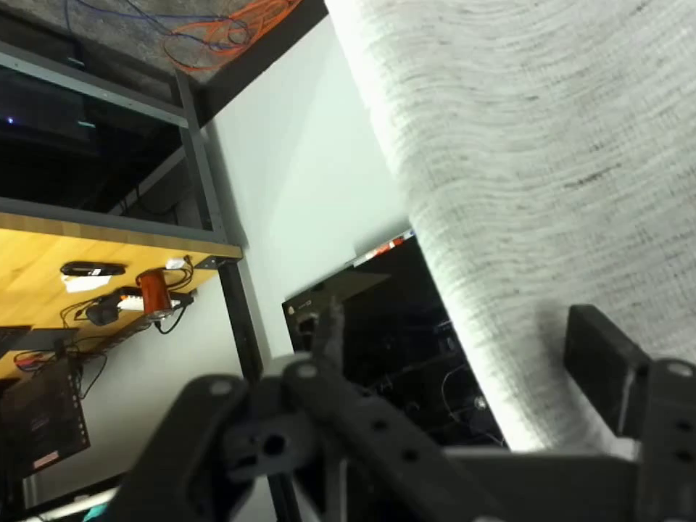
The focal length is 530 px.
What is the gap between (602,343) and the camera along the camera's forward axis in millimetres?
139

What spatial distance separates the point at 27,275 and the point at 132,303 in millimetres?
352

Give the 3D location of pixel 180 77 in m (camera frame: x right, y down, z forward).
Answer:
(-0.632, -0.696, 2.022)

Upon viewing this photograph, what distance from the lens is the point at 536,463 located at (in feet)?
0.305

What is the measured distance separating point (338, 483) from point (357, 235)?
4.923 feet

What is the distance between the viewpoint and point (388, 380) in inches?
56.26

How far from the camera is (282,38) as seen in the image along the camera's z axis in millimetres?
1893

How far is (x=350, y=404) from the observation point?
10.1 cm

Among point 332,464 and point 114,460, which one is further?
point 114,460

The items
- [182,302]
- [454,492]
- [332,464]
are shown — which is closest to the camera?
[454,492]

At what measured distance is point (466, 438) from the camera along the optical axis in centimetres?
126.0

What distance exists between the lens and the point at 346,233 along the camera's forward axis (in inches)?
63.88

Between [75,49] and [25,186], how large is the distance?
48.7cm

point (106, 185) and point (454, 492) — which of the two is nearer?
point (454, 492)

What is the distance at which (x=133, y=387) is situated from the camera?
2.099 metres

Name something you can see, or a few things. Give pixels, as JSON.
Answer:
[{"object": "grey curtain", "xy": [612, 175]}]

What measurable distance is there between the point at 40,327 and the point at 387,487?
207.4cm

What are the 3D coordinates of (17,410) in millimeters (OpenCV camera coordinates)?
(-1239, 561, 2004)
